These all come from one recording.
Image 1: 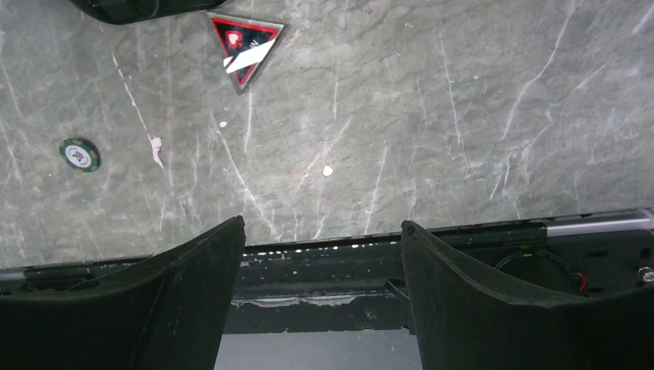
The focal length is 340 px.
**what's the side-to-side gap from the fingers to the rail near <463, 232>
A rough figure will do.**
right 126 millimetres

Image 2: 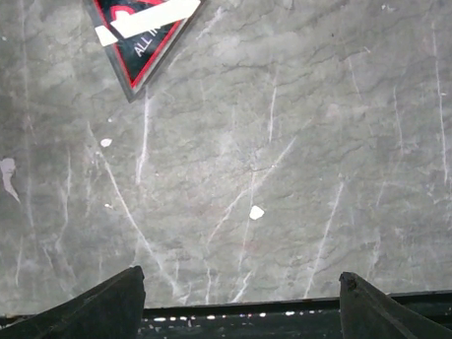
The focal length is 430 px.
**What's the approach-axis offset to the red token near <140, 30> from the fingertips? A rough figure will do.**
147 millimetres

